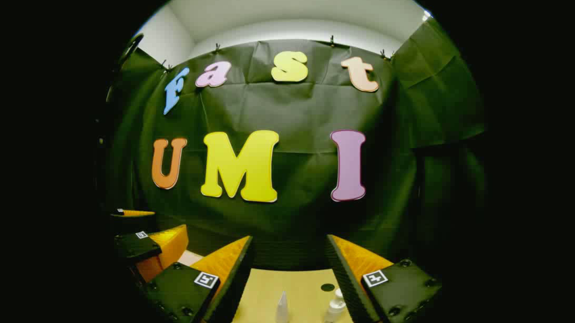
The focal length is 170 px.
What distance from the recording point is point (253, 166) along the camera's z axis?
71.3cm

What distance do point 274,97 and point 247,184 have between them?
47.0 centimetres

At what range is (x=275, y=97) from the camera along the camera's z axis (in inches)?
30.37

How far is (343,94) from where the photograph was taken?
748 millimetres

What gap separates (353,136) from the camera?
2.310 feet

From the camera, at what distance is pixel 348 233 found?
69.2 cm

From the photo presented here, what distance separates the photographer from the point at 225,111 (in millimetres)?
775

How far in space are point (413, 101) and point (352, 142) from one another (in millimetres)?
553

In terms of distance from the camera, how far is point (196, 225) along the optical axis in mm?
727

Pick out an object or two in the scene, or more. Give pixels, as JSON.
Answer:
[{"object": "cone-shaped tube", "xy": [282, 309]}, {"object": "pump bottle", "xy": [334, 308]}, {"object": "bench", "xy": [304, 292]}]

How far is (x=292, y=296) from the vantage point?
1.482 feet

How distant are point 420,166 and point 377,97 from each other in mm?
485

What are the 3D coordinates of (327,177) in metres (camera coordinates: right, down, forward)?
(0.161, 0.069, 0.681)

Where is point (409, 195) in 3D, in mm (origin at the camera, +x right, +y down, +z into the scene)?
(655, 187, 744)

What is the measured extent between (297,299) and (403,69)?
1.47m
